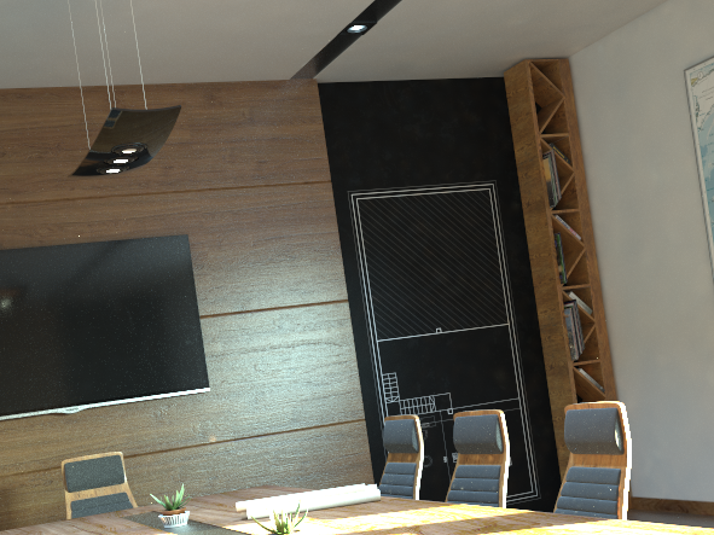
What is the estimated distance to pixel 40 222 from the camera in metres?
7.48

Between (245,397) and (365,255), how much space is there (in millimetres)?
1548

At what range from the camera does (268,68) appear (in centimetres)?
807

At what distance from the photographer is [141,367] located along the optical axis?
754 cm

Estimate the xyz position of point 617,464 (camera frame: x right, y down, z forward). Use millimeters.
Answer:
(1019, 769, 4185)

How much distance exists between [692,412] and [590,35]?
9.76ft

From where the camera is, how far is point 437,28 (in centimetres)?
780

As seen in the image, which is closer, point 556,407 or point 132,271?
point 132,271

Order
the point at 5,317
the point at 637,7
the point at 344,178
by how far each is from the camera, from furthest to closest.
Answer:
the point at 344,178, the point at 637,7, the point at 5,317

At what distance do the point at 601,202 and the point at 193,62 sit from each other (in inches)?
136

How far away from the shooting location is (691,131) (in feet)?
25.9

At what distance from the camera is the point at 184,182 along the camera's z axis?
7961 mm

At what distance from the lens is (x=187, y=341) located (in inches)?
304

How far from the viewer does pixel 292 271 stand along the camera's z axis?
323 inches

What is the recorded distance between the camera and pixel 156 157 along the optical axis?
25.9 ft

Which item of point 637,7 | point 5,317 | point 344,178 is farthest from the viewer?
point 344,178

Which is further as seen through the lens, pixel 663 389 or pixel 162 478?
pixel 663 389

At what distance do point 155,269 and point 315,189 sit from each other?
1.46m

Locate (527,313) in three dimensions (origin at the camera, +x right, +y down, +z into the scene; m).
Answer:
(1.43, 0.39, 9.11)

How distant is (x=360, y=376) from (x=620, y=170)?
2571mm

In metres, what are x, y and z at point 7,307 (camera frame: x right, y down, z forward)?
(-2.39, 0.27, 7.23)

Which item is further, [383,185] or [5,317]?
[383,185]

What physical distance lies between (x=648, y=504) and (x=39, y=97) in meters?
5.57
